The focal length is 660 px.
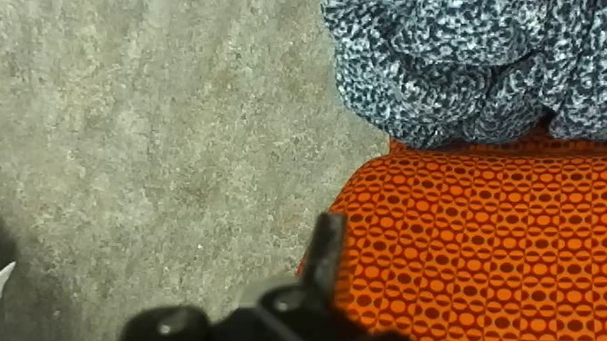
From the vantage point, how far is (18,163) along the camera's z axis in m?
1.91

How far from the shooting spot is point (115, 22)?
1581 millimetres

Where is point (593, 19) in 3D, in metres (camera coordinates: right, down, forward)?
(0.266, -0.139, 0.572)

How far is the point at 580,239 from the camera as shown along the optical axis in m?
0.58

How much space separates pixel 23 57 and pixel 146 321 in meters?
1.76

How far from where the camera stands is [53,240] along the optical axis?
2.03 meters

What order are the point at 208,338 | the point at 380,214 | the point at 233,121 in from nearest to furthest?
the point at 208,338, the point at 380,214, the point at 233,121

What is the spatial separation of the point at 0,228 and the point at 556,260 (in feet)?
6.11

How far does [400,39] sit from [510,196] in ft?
0.63

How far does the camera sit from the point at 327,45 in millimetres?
1409

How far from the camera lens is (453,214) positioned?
641 mm

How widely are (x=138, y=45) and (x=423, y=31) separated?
3.662ft

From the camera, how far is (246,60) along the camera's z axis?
1.50m

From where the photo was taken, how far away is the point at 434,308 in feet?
1.88

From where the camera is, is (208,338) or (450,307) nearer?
(208,338)

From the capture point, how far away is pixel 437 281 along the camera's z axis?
23.17 inches

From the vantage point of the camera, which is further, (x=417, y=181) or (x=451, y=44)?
(x=417, y=181)

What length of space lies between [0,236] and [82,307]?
0.31 metres

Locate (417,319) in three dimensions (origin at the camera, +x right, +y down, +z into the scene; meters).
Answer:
(0.100, 0.130, 0.568)

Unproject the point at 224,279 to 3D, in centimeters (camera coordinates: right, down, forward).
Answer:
(-21.2, 30.0, 187.5)

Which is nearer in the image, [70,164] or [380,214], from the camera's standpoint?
[380,214]

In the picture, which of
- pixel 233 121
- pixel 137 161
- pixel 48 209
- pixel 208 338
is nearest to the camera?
pixel 208 338

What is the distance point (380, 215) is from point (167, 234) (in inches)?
50.77
